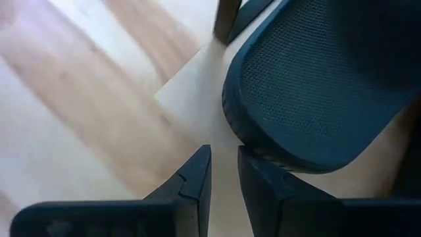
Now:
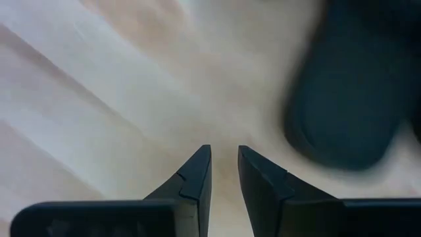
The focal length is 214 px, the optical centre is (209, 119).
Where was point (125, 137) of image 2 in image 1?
out of view
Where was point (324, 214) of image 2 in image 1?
on the gripper
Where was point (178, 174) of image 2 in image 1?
on the gripper
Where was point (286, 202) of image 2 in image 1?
on the gripper
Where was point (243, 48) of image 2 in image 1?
hidden
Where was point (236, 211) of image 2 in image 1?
out of view
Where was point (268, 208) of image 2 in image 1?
on the gripper
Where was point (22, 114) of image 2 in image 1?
out of view
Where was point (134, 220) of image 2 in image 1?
on the gripper
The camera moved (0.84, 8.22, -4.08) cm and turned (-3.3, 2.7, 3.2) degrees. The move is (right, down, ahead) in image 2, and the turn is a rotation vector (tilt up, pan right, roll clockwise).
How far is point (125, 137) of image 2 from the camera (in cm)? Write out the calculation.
Match in image 1: out of view, so can't triangulate
Depth ≈ 14.7 cm
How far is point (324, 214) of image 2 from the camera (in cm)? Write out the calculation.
Match in image 1: it moves with the camera, so can't triangulate
Depth ≈ 4.4 cm
